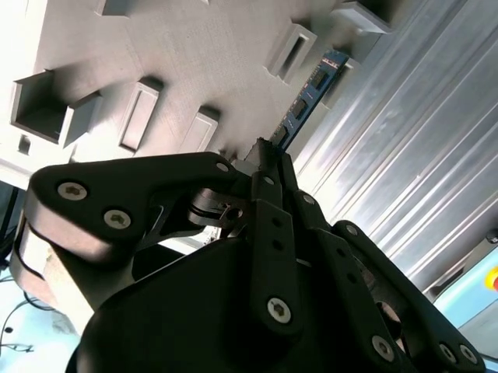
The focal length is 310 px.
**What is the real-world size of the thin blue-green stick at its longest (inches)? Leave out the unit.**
2.1

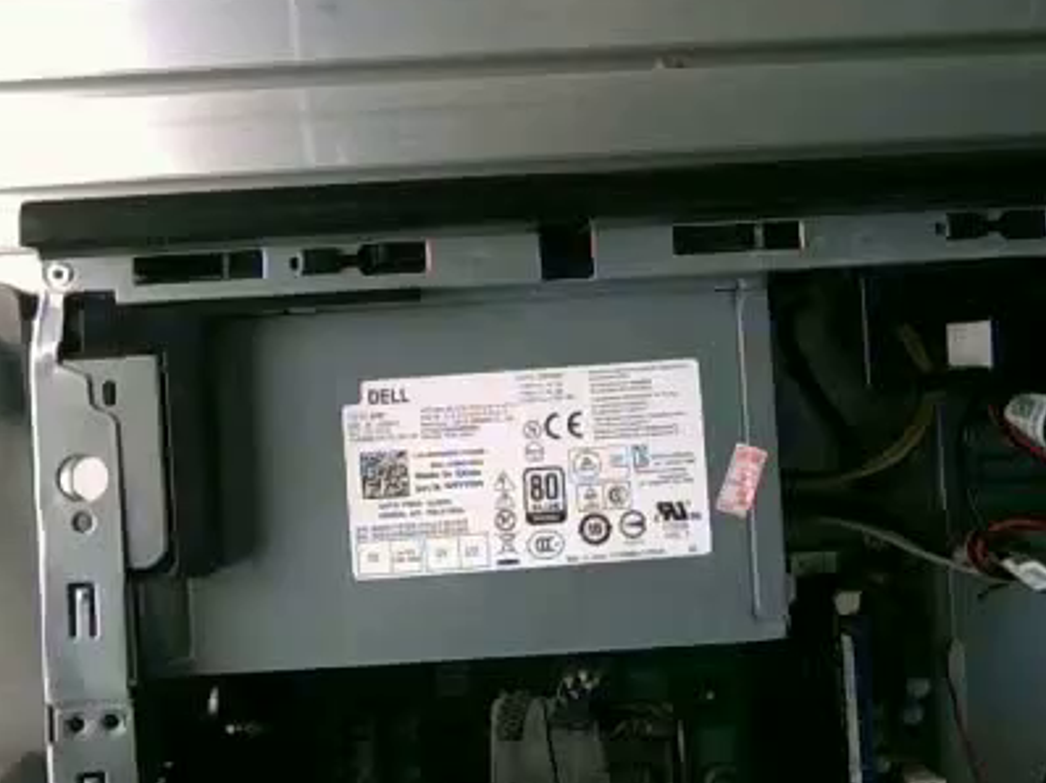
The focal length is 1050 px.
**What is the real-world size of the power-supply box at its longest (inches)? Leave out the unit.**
4.9

